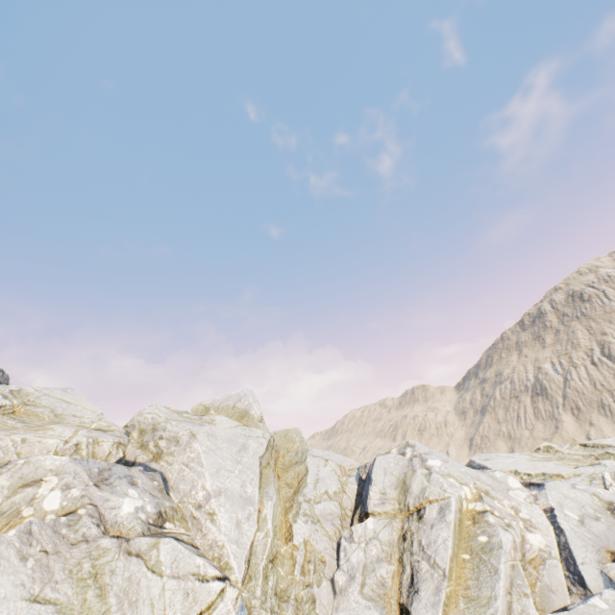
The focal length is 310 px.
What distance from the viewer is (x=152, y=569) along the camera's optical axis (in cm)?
913

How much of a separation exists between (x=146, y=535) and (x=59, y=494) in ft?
10.5

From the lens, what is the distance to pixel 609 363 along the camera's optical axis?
5703 cm

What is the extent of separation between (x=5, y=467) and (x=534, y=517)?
62.2 feet

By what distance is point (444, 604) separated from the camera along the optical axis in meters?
8.95

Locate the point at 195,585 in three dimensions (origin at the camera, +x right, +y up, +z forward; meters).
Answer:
(-3.33, -8.27, 9.14)

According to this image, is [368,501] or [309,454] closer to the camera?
[368,501]

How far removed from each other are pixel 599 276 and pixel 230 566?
10475 centimetres

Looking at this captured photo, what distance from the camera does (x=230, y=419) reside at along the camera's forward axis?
16.3 meters

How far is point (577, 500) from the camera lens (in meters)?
13.2

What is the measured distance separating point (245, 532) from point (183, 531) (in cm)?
216

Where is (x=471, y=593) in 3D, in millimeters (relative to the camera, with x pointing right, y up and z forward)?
(4924, -8592, 9242)

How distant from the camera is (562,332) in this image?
75.1 m

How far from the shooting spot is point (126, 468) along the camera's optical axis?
12.1 metres

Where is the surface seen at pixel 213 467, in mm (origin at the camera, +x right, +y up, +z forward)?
(-3918, -6691, 12859)

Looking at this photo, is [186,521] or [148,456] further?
[148,456]

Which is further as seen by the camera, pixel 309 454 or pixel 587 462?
pixel 587 462

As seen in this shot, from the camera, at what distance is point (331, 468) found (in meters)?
16.4

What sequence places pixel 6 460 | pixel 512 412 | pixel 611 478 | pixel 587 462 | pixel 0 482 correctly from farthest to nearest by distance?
pixel 512 412 → pixel 587 462 → pixel 611 478 → pixel 6 460 → pixel 0 482

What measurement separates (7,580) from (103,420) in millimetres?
8694

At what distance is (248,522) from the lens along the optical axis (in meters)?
11.3

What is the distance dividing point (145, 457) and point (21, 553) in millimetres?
5594

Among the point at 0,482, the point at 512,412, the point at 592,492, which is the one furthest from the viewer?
the point at 512,412
